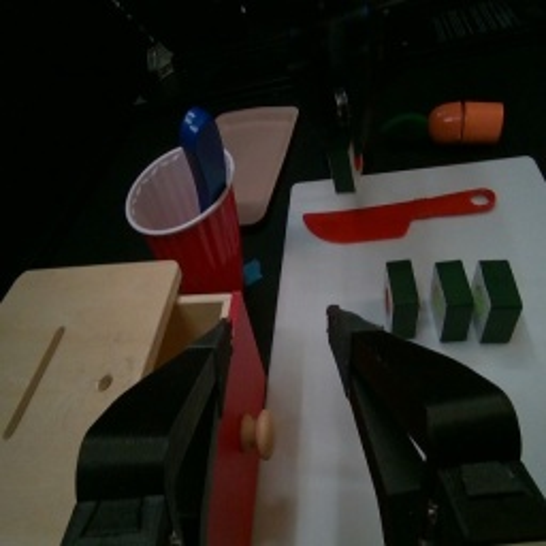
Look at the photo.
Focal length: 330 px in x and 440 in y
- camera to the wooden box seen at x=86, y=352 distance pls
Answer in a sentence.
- Looking through the camera, the wooden box seen at x=86, y=352 is about 20.1 cm away.
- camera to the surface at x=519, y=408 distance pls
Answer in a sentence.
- Looking through the camera, the surface at x=519, y=408 is about 21.8 cm away.
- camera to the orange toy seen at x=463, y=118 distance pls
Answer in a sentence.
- Looking through the camera, the orange toy seen at x=463, y=118 is about 35.9 cm away.
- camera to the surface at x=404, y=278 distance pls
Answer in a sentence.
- Looking through the camera, the surface at x=404, y=278 is about 25.2 cm away.
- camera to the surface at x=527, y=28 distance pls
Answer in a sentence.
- Looking through the camera, the surface at x=527, y=28 is about 45.9 cm away.
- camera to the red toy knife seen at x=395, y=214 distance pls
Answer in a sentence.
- Looking through the camera, the red toy knife seen at x=395, y=214 is about 33.9 cm away.
